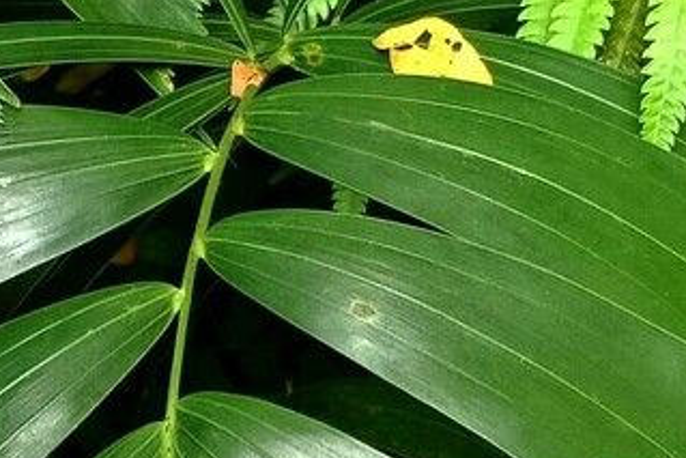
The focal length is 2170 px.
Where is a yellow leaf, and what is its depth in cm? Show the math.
Pixel: (433, 50)
Edge pixels: (379, 35), (491, 72)
Span in pixels = sqrt((491 - 379)^2 + (72 - 35)^2) = 118 px
Actual span: about 4.1 cm
Depth = focal length * actual span / span in pixels = 2170 * 4.1 / 118 = 75.4 cm
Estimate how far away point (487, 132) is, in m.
0.712
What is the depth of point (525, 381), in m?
0.669
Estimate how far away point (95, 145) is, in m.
0.728
